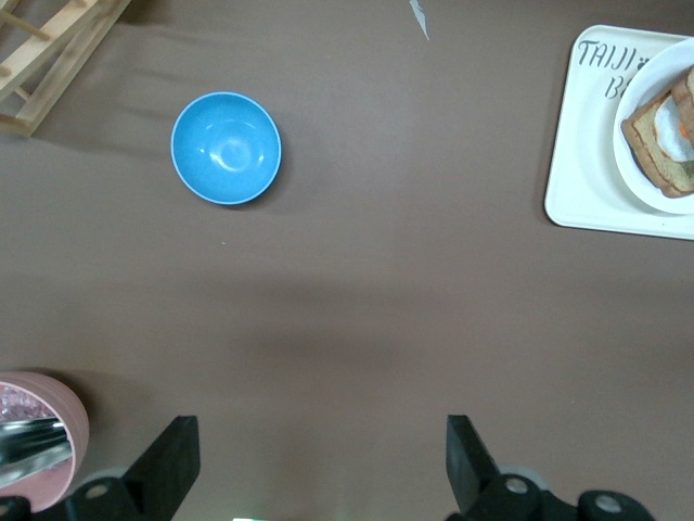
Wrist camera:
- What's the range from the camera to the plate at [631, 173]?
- The plate at [631, 173] sits about 57.9 centimetres away.
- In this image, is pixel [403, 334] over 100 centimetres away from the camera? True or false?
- false
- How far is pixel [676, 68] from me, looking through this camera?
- It's about 55.0 centimetres away.
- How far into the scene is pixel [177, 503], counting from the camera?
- 13.3 centimetres.
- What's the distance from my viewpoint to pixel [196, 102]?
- I'd say 50.8 centimetres.
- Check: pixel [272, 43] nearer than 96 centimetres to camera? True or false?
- true
